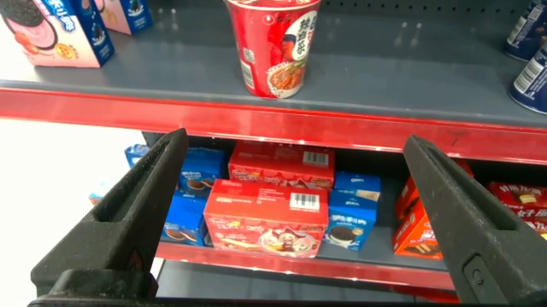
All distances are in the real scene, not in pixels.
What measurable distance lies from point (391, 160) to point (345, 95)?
520 millimetres

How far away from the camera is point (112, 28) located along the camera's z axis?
0.440m

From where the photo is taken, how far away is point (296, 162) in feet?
1.966

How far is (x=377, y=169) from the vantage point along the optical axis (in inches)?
30.03

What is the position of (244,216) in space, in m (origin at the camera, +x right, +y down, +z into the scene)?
(-0.056, 0.113, 0.535)

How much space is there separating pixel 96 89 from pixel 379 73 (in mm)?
361

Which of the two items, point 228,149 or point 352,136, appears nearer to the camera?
point 352,136

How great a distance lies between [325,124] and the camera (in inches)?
12.01

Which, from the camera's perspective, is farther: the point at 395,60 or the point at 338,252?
the point at 338,252

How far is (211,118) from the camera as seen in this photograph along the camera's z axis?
13.02 inches

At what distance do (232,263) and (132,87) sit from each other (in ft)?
1.514

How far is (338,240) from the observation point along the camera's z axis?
64.1 centimetres

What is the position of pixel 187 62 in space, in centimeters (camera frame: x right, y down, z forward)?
(-11.9, -13.0, 38.2)

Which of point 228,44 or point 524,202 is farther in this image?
point 524,202

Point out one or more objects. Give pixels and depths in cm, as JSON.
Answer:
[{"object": "red cup noodle", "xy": [275, 43], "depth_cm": 27.7}]

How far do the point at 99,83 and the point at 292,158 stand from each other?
37.8cm

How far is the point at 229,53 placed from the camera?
400 mm

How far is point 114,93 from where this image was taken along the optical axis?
1.110 ft
